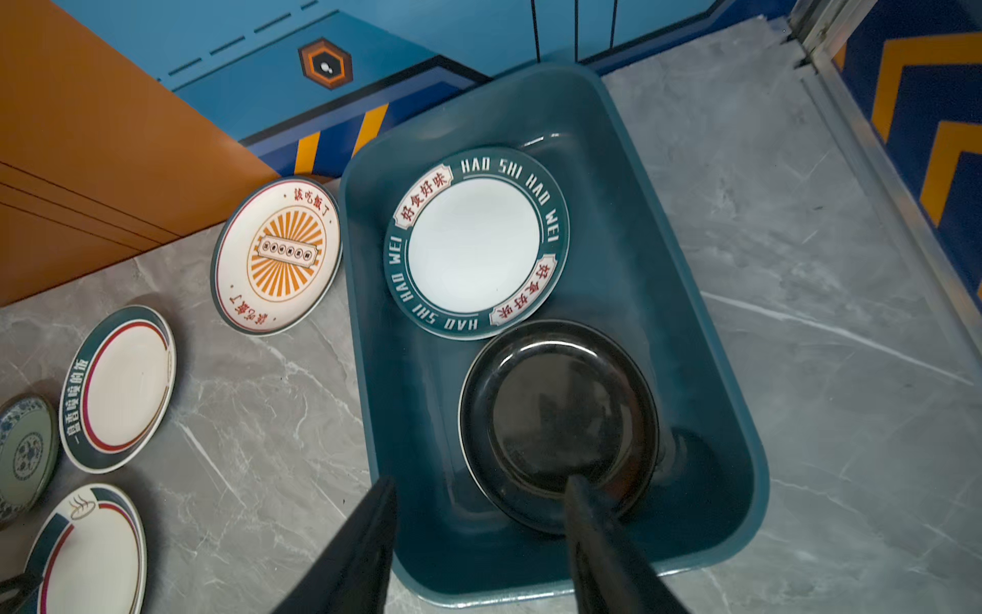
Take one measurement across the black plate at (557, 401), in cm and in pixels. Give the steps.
Real span ≈ 15.0 cm
Opposite edges: (463, 454), (651, 393)
Span in pixels = sqrt((651 - 463)^2 + (454 - 393)^2) = 198 px
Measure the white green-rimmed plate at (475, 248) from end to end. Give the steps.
Real span ≈ 17.9 cm
Opposite edges: (406, 315), (548, 173)
Span in pixels = sqrt((548 - 406)^2 + (315 - 173)^2) = 201 px
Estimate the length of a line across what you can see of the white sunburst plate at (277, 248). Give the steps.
Real span ≈ 17.9 cm
Opposite edges: (229, 324), (324, 188)
Span in pixels = sqrt((324 - 229)^2 + (324 - 188)^2) = 166 px
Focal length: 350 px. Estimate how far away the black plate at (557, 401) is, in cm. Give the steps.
Distance from the camera = focal length * real span / span in pixels = 350 * 15.0 / 198 = 26.5 cm
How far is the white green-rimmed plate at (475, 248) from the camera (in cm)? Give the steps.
Distance from the camera = focal length * real span / span in pixels = 350 * 17.9 / 201 = 31.2 cm
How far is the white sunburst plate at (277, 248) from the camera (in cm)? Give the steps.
Distance from the camera = focal length * real span / span in pixels = 350 * 17.9 / 166 = 37.7 cm
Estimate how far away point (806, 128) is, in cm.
29.7
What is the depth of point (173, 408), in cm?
40.5
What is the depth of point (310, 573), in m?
0.063
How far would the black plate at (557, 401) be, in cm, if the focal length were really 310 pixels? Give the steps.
Distance from the camera = focal length * real span / span in pixels = 310 * 15.0 / 198 = 23.5 cm
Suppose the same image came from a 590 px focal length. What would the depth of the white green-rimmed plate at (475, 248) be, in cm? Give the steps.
Distance from the camera = focal length * real span / span in pixels = 590 * 17.9 / 201 = 52.5 cm
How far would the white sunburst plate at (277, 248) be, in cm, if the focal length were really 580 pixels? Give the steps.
Distance from the camera = focal length * real span / span in pixels = 580 * 17.9 / 166 = 62.5 cm
